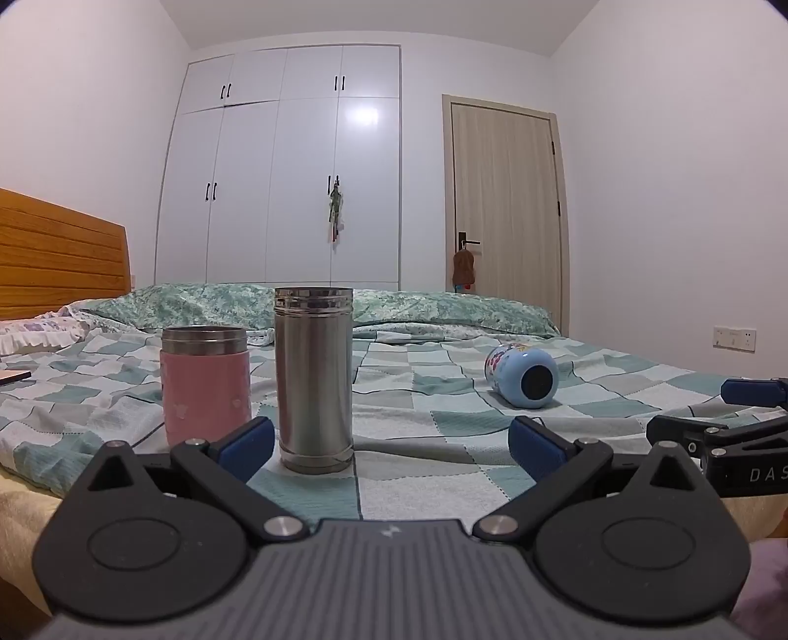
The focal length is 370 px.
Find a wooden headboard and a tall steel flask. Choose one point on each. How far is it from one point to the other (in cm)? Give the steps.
Wooden headboard: pixel (83, 261), depth ≈ 129.7 cm
Tall steel flask: pixel (313, 321), depth ≈ 26.2 cm
Gap in the image plane ≈ 147.6 cm
Depth gap = 129.7 - 26.2 = 103.5 cm
Distance = sqrt(gap in the image plane^2 + depth gap^2) = sqrt(147.6^2 + 103.5^2) = 180.3 cm
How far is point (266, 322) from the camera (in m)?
1.13
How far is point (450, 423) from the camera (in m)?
0.37
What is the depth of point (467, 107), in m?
2.24
